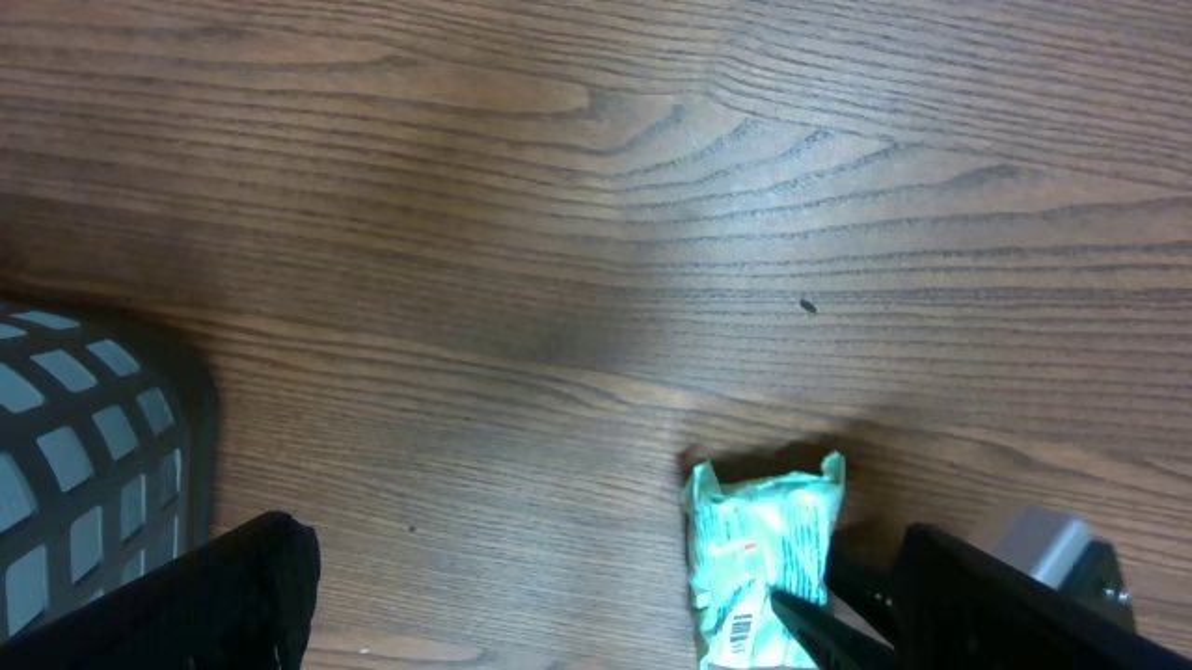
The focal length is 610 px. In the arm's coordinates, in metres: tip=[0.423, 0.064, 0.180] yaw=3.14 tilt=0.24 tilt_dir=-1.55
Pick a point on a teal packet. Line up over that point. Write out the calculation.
Teal packet: at (764, 520)
Spot straight below the gripper: (598, 325)
Gap right in the picture ≈ 0.075 m
Gap up in the picture ≈ -0.083 m
Picture right, in the arm's axes = (cos(yaw), sin(yaw)) = (cos(3.14), sin(3.14)) = (-1.000, 0.002)
Picture up, in the arm's axes = (-sin(yaw), cos(yaw)) = (-0.002, -1.000)
Move = gap right · picture right + gap up · picture up = 0.075 · (-1.000, 0.002) + (-0.083) · (-0.002, -1.000) = (-0.075, 0.083) m
New position = tip + move = (0.423, 0.064) + (-0.075, 0.083) = (0.348, 0.147) m
Distance to move = √((-0.075)² + 0.083²) = 0.112 m
Lined up to begin with (within 0.02 m)? 0.112 ≥ 0.02, so no
